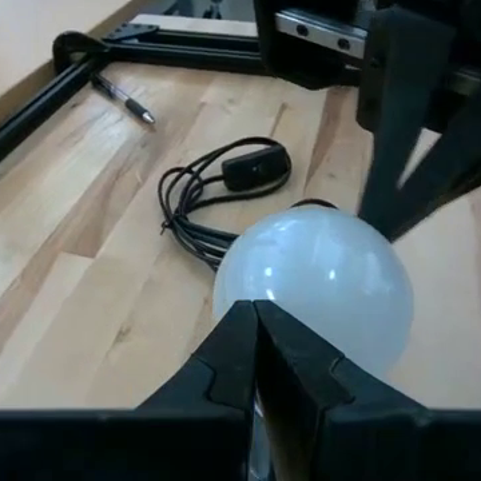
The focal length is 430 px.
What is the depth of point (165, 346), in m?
0.269
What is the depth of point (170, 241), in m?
0.334
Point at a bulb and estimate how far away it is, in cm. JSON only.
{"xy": [311, 261], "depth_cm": 11.9}
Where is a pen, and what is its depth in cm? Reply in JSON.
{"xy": [103, 86], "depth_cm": 50.9}
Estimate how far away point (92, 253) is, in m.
0.326
